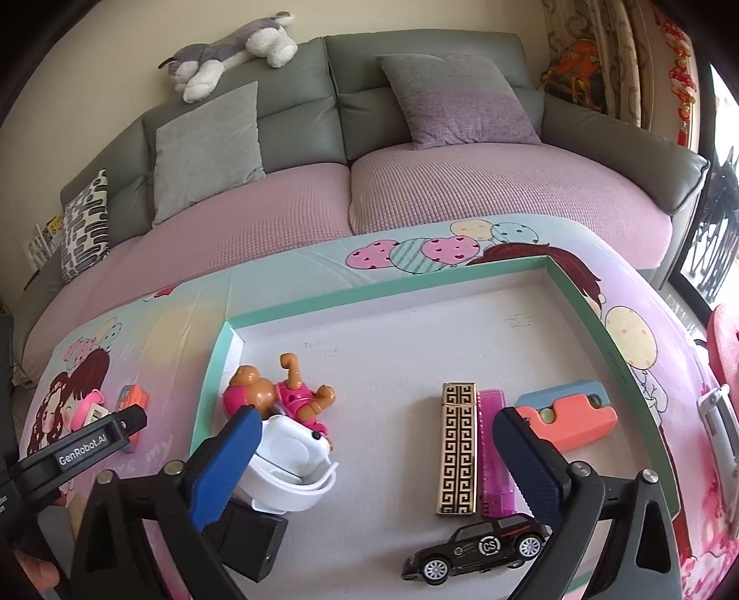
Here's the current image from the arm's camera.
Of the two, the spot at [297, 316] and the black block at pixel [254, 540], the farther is the spot at [297, 316].
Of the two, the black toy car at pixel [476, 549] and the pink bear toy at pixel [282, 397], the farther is the pink bear toy.
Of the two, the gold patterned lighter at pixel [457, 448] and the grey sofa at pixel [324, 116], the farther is the grey sofa.
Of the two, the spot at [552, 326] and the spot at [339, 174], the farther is the spot at [339, 174].
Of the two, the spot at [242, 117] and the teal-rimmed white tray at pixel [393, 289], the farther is the spot at [242, 117].
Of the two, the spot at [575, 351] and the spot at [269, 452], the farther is the spot at [575, 351].
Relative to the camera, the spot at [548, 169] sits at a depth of 45.4 centimetres.
